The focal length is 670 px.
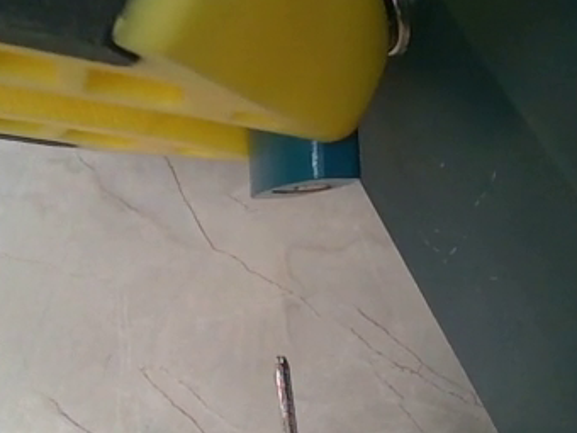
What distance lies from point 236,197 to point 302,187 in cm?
6.0

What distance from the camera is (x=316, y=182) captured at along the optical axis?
0.296 feet

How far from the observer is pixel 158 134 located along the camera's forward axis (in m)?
0.089

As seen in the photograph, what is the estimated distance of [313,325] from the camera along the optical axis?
142mm

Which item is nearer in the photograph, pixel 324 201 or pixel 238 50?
pixel 238 50

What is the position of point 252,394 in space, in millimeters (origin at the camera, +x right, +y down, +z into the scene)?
(-8, 38, 138)

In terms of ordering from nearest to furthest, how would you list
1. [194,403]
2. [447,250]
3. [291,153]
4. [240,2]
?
1. [240,2]
2. [291,153]
3. [447,250]
4. [194,403]

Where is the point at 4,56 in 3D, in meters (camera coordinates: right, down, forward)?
(-0.025, -0.014, 0.060)

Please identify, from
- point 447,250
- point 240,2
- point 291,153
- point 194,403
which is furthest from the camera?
point 194,403

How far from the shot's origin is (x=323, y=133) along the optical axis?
0.082 m

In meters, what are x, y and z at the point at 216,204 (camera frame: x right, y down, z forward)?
(-0.017, -0.003, 0.157)

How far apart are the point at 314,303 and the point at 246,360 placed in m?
0.019

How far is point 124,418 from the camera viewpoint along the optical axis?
14.0 cm

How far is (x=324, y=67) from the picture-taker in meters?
0.076

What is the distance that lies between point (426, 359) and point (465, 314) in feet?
0.072

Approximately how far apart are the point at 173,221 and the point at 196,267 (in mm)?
13

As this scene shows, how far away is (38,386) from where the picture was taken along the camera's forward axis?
14.6 centimetres

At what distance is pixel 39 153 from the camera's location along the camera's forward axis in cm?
17.0

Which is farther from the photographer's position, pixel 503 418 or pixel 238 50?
pixel 503 418

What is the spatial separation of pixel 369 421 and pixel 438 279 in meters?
0.033

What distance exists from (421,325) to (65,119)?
85 mm

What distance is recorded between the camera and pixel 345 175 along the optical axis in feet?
0.289

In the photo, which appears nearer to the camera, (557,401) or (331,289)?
(557,401)
